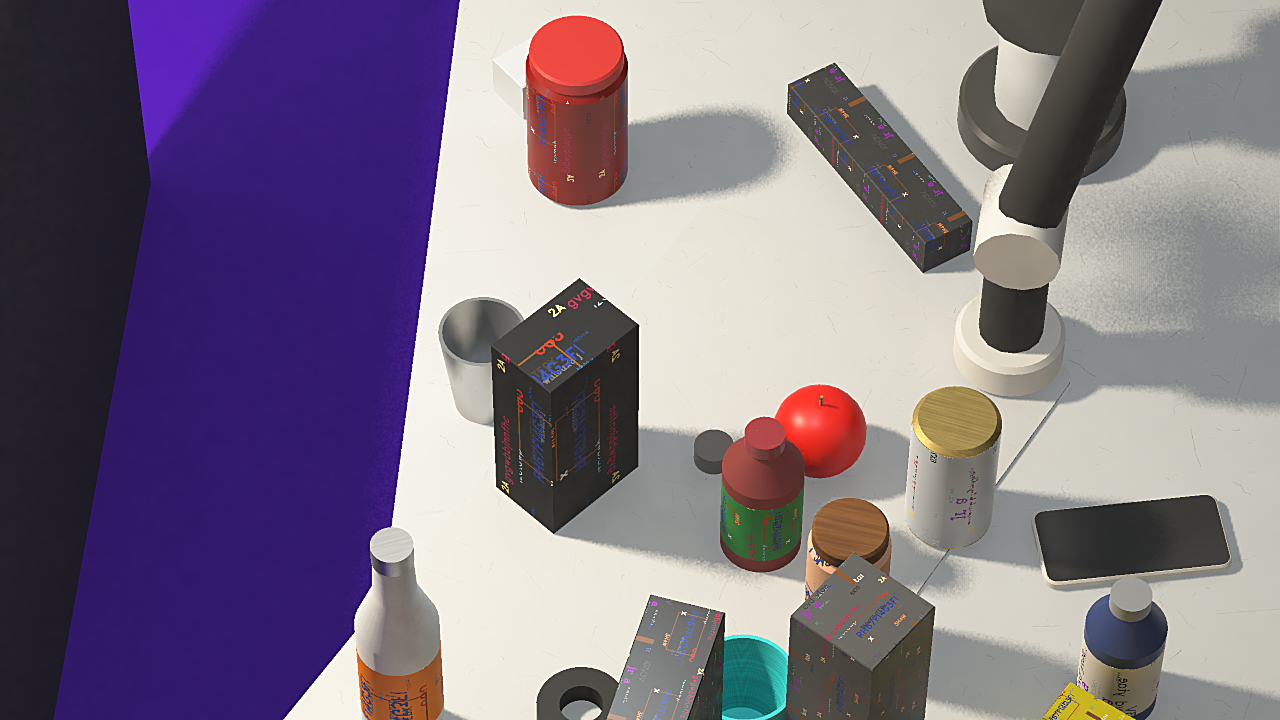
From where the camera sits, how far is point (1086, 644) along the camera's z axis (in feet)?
10.522

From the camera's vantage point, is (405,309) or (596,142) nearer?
(596,142)

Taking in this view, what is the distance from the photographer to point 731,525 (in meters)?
3.307

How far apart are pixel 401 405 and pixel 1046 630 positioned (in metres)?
1.100

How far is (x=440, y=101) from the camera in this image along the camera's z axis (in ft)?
14.758

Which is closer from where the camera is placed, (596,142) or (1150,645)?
(1150,645)

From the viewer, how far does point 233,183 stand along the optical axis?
4.430m

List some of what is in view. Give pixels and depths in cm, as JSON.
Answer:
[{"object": "bottle", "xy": [1124, 648], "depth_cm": 318.2}]

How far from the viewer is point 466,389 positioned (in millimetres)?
3386

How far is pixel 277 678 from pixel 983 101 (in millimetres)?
921

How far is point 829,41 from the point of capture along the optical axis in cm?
366.9

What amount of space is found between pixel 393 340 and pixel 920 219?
93.0 cm

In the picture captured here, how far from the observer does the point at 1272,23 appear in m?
3.684

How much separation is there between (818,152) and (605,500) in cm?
38.9

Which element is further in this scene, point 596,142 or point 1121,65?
point 596,142

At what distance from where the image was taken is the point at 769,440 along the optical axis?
324.7cm

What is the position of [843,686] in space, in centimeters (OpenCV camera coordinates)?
(14.1, 22.6, 309.2)

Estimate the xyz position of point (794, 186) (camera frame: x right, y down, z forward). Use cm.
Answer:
(12.4, -13.9, 357.3)
